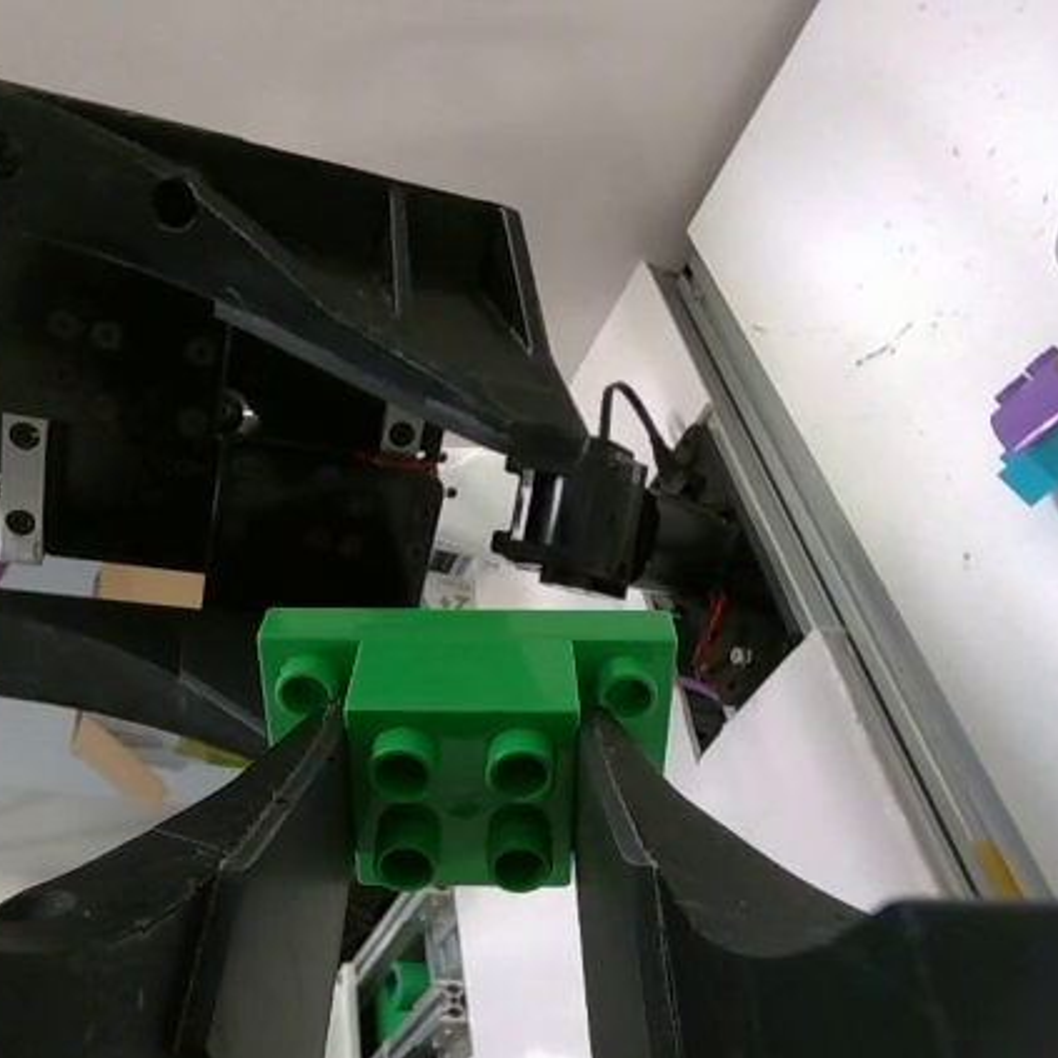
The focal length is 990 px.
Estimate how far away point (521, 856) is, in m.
0.143
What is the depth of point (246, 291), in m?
0.159
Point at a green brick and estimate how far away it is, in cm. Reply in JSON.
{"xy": [463, 701], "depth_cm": 13.1}
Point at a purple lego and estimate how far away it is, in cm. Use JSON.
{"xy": [1041, 398], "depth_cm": 37.0}
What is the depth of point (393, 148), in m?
0.705
